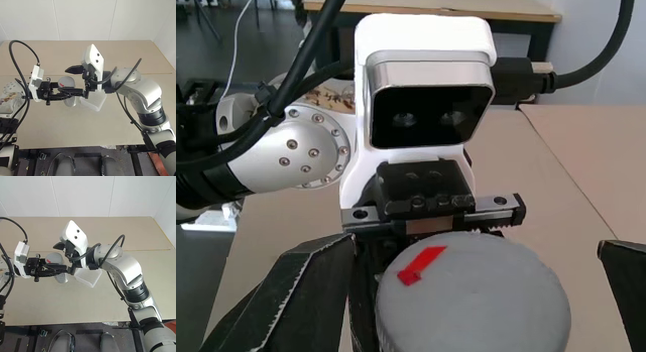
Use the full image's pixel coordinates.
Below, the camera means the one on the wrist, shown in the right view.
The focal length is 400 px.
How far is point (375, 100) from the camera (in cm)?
12.4
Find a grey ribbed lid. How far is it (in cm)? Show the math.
Position in the image: (473, 315)
Endpoints: (375, 307), (568, 340)
Apparent size = √((568 − 375)² + (340 − 307)²) = 196 px
Real size ≈ 4.5 cm
Distance = focal length × real size / apparent size = 400 × 4.5 / 196 = 9.2 cm
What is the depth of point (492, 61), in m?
0.133
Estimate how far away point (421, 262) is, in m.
0.103
